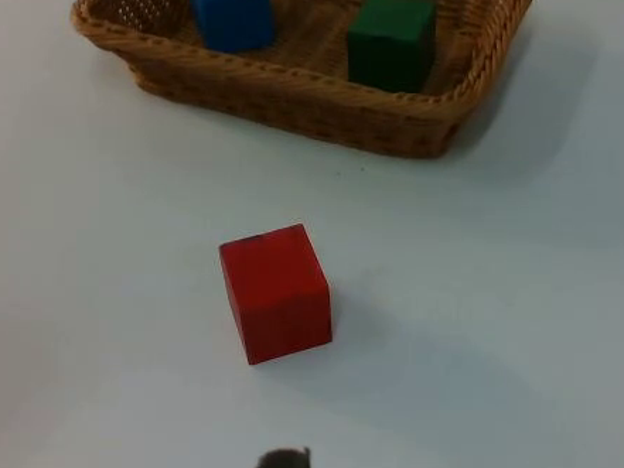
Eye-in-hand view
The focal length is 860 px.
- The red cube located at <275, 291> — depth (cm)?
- 44.0 centimetres
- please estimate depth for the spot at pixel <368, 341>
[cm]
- 47.6 centimetres
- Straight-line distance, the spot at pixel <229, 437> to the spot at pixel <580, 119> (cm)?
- 33.4 centimetres
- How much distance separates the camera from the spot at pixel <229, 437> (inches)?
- 17.3 inches
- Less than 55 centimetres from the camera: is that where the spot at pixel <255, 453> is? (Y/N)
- Y
